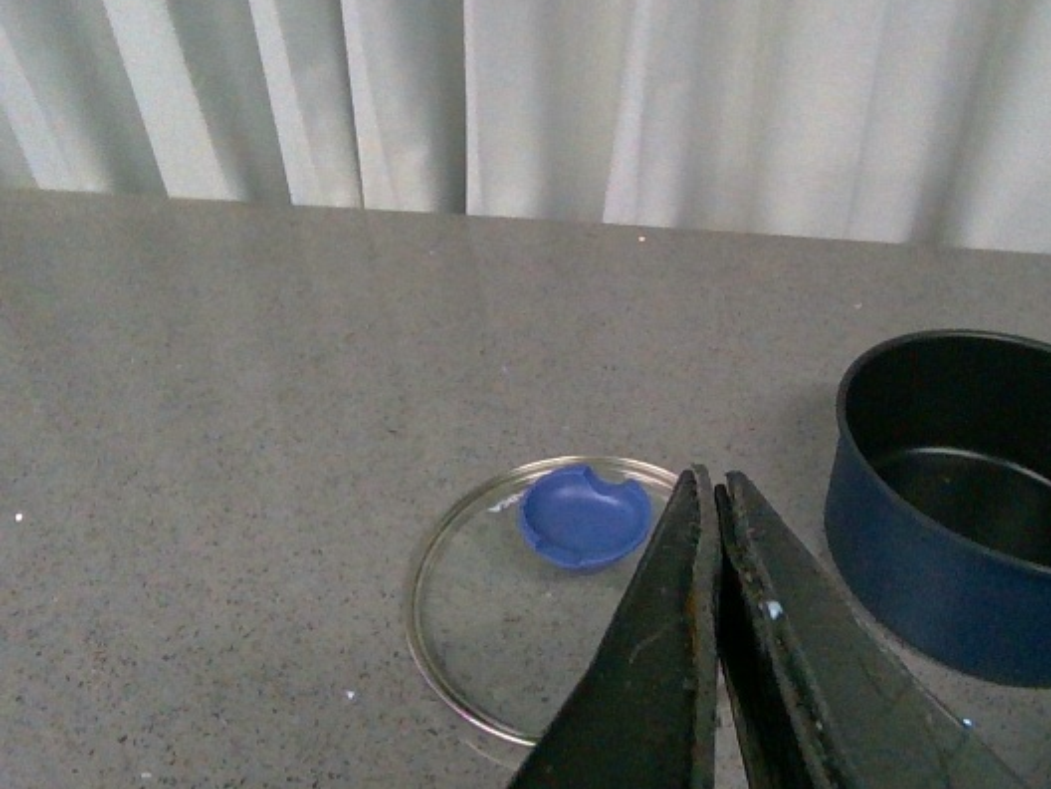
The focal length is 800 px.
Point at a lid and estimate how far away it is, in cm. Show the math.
Location: (506, 626)
Edges: (453, 707), (578, 457)
Size in the image = sqrt((578 - 453)**2 + (707 - 457)**2) = 280 px
Physical size ~ 12.0 cm
Distance = focal length * physical size / size in the image = 800 * 12.0 / 280 = 34.3 cm
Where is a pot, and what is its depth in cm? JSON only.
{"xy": [1024, 503], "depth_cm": 44.0}
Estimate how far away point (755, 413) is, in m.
0.509
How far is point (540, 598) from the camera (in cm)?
38.0
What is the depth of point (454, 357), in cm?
55.5
